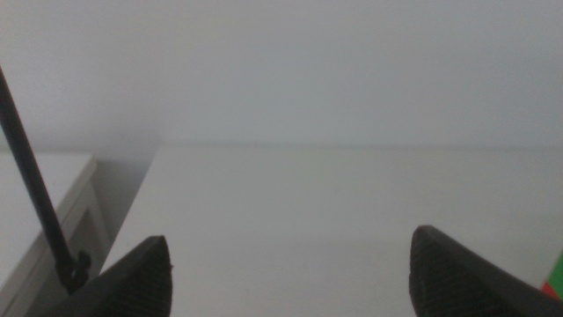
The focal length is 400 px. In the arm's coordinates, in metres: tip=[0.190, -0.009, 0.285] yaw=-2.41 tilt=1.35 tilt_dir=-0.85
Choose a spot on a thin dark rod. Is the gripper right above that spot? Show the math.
Thin dark rod: pixel (31, 186)
Where the gripper would land: below the image
Offset right in the image ≈ -0.267 m
Offset up in the image ≈ 0.261 m
Image right, in the arm's axes = (cos(yaw), sin(yaw)) = (cos(-2.41), sin(-2.41)) = (-0.744, -0.668)
Image up, in the arm's axes = (-sin(yaw), cos(yaw)) = (0.668, -0.744)
Move = offset right × image right + offset up × image up = -0.267 × (-0.744, -0.668) + 0.261 × (0.668, -0.744) = (0.373, -0.016) m
New position = tip + move = (0.190, -0.009) + (0.373, -0.016) = (0.563, -0.025) m
Distance to move = √(0.373² + (-0.016)²) = 0.373 m
Lined up (within 0.02 m)? 0.373 ≥ 0.02, so no
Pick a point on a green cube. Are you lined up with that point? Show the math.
Green cube: pixel (559, 266)
Where the gripper would land: below the image
Offset right in the image ≈ 0.267 m
Offset up in the image ≈ 0.177 m
Image right, in the arm's axes = (cos(yaw), sin(yaw)) = (cos(-2.41), sin(-2.41)) = (-0.744, -0.668)
Image up, in the arm's axes = (-sin(yaw), cos(yaw)) = (0.668, -0.744)
Move = offset right × image right + offset up × image up = 0.267 × (-0.744, -0.668) + 0.177 × (0.668, -0.744) = (-0.080, -0.310) m
New position = tip + move = (0.190, -0.009) + (-0.080, -0.310) = (0.110, -0.319) m
Distance to move = √((-0.080)² + (-0.310)²) = 0.320 m
Lined up (within 0.02 m)? 0.320 ≥ 0.02, so no
